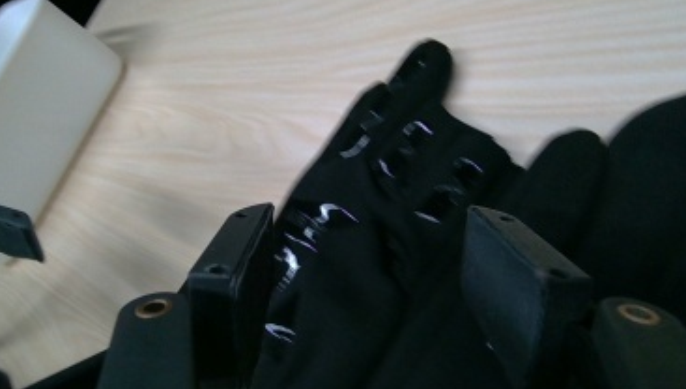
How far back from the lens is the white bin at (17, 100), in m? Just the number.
0.368
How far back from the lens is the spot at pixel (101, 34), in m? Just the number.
0.562
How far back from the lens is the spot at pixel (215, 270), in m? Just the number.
0.071
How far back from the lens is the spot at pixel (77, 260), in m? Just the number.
0.339
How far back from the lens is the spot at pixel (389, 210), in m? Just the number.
0.181
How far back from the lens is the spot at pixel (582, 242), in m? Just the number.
0.137
